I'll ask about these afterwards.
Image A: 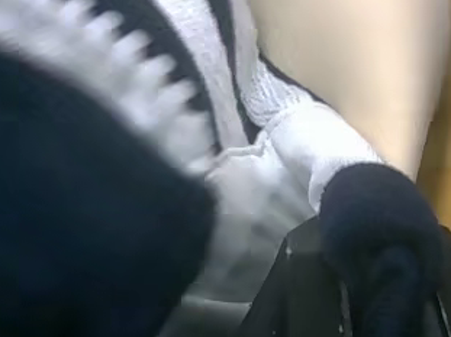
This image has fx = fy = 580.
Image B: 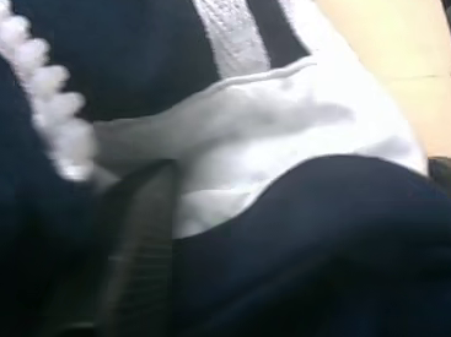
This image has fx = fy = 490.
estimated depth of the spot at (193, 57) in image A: 4.1 inches.
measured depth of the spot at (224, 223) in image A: 3.7 inches.
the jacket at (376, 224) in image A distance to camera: 2.7 inches.
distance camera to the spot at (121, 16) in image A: 3.8 inches.
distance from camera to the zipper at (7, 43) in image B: 3.2 inches.
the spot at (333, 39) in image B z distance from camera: 4.1 inches.
